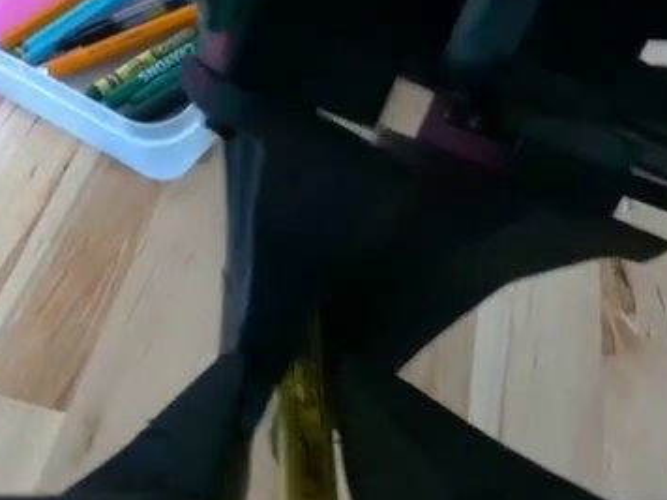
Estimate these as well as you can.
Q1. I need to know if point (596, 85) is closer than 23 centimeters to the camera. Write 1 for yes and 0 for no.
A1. 1

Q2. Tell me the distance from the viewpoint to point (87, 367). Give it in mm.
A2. Approx. 204 millimeters

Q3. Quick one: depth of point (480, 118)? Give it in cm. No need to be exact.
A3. Approx. 10 centimeters

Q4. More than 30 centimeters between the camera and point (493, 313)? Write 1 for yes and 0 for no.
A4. 0

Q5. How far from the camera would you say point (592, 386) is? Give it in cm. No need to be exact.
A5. Approx. 22 centimeters

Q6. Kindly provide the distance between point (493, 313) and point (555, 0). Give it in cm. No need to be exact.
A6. Approx. 16 centimeters

